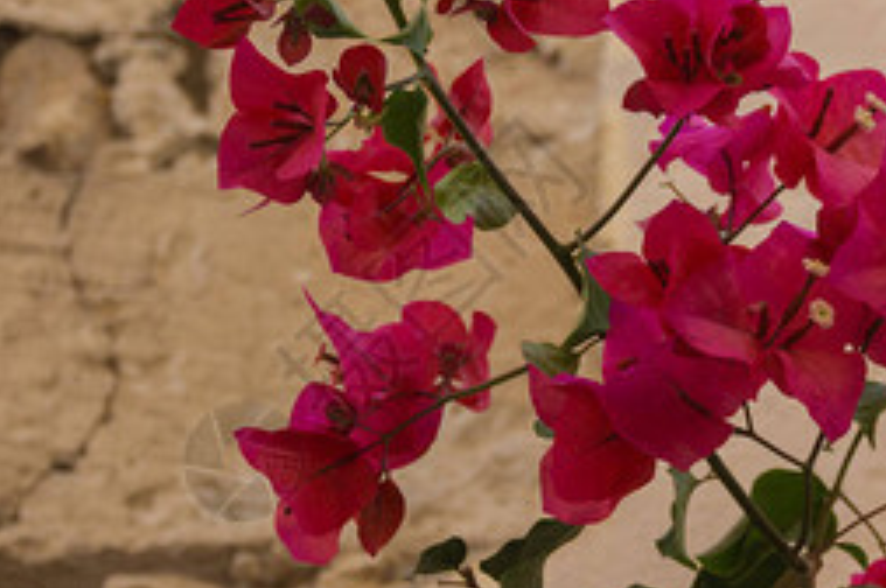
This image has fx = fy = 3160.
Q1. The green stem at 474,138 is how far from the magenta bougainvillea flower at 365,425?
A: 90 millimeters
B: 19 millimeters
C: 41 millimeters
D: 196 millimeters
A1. A: 90 millimeters

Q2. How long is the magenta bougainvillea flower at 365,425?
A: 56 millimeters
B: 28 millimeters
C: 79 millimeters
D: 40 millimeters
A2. C: 79 millimeters

